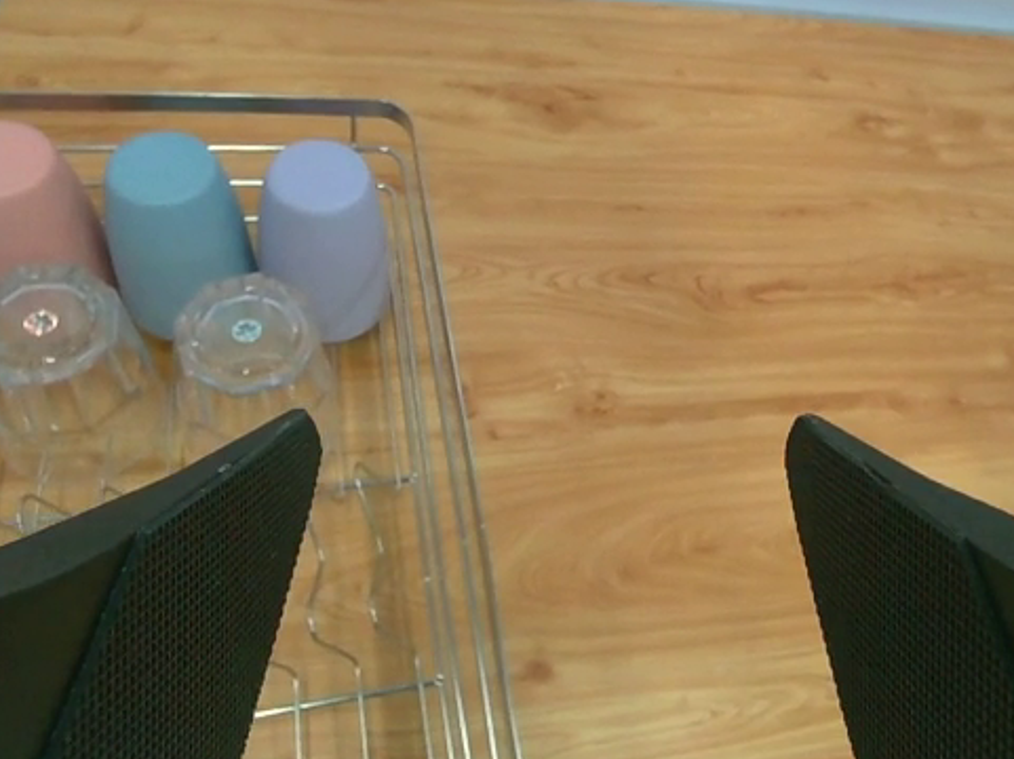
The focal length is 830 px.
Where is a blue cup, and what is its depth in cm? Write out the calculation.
Pixel: (171, 209)
Opposite edges: (111, 251), (239, 208)
Span in pixels = √((239 - 111)² + (251 - 208)²) = 135 px
True span ≈ 6.7 cm
Distance = focal length · true span / span in pixels = 830 · 6.7 / 135 = 41.2 cm
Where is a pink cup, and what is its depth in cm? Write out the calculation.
Pixel: (11, 201)
Opposite edges: (3, 122), (27, 264)
Span in pixels = √((27 - 3)² + (264 - 122)²) = 144 px
True span ≈ 7.0 cm
Distance = focal length · true span / span in pixels = 830 · 7.0 / 144 = 40.3 cm
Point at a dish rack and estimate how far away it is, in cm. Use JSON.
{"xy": [386, 690], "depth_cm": 41.8}
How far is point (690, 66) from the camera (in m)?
0.761
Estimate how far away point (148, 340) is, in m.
0.498
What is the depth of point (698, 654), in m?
0.467
